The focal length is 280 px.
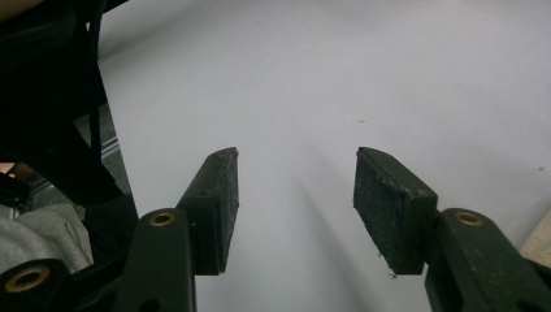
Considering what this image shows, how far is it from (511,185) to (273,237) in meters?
0.124

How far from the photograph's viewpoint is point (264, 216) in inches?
6.51

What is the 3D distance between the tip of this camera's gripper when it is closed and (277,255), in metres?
0.062

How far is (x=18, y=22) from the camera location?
231 millimetres

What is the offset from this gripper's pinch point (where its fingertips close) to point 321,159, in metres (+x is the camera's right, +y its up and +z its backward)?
(0.020, 0.004, -0.063)

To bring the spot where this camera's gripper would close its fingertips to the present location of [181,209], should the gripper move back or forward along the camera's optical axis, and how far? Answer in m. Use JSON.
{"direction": "back", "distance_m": 0.042}

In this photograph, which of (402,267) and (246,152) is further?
(246,152)

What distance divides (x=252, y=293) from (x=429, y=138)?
0.132 m

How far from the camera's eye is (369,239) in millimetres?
144

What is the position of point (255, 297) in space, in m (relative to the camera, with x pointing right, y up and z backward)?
(-0.010, -0.072, -0.143)

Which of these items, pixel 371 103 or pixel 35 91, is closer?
pixel 371 103

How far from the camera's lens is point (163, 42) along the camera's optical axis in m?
0.295

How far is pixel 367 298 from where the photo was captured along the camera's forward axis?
5.15 inches

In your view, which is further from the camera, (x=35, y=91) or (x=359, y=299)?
(x=35, y=91)

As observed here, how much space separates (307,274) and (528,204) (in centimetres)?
11.1

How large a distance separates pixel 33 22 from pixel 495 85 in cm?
34.7

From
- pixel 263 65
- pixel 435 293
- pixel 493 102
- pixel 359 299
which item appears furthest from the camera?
pixel 263 65

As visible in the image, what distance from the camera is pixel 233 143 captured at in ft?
0.659

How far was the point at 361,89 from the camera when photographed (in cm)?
19.7

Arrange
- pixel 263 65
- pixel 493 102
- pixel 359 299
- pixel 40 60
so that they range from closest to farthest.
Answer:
pixel 359 299 < pixel 493 102 < pixel 263 65 < pixel 40 60

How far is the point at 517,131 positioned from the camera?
15.4cm

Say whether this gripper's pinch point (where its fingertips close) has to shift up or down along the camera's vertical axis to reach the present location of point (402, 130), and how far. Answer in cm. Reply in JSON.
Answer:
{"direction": "up", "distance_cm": 2.2}

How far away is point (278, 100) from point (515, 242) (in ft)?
0.517

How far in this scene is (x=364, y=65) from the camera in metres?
0.208

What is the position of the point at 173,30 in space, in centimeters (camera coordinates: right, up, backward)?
(-10.9, 13.5, -30.3)

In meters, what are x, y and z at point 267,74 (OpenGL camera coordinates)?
(-0.006, 0.066, -0.229)

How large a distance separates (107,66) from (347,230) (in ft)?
0.968
